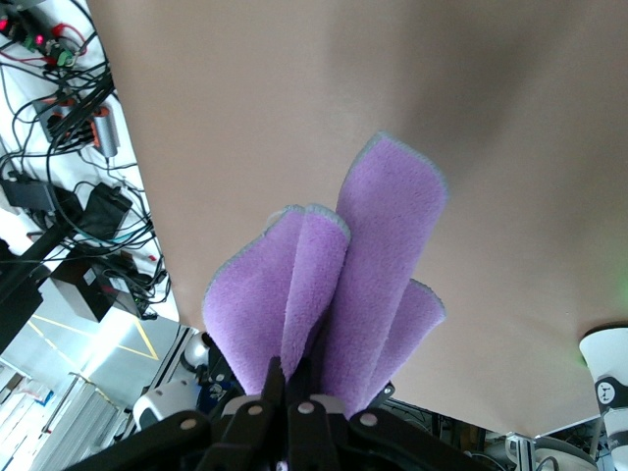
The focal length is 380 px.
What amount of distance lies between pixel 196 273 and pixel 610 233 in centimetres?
87.6

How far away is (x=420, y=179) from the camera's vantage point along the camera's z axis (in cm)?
17.9

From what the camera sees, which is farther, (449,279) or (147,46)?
(449,279)

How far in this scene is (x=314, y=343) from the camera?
169mm

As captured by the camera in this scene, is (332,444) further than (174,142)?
No

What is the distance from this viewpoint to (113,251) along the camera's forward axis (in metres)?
0.974

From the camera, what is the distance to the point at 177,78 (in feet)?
1.881

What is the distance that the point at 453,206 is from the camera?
0.594 metres

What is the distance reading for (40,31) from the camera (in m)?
0.590

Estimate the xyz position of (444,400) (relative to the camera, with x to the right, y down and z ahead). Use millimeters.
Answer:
(383, 489, 1125)

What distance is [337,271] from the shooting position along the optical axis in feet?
0.557

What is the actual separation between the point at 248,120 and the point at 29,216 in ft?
2.511

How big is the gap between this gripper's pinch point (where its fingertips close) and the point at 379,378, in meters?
0.047

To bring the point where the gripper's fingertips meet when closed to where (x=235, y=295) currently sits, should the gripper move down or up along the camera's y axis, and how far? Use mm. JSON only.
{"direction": "up", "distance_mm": 32}

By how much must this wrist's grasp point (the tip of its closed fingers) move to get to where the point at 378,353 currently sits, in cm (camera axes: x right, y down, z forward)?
(3.8, -0.9, 0.2)

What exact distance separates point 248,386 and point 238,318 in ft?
0.101

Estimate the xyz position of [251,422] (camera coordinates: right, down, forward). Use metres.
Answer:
(-0.019, 0.054, 0.110)

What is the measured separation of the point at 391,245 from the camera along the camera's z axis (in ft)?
0.565

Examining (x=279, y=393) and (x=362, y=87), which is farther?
(x=362, y=87)

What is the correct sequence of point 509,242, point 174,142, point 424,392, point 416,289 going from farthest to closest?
1. point 424,392
2. point 174,142
3. point 509,242
4. point 416,289

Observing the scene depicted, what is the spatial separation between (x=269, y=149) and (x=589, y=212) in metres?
0.483

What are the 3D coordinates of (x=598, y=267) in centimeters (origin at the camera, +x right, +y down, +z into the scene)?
(44.5, 4.8, 59.4)

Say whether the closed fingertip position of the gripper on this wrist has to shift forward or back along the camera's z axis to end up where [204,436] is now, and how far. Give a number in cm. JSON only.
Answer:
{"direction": "back", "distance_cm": 5.6}

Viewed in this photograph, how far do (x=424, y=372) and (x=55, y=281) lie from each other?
104.8cm

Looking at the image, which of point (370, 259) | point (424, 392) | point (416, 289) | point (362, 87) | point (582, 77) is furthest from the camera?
point (424, 392)

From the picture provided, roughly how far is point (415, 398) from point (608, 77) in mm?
1025

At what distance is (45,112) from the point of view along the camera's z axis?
697 millimetres
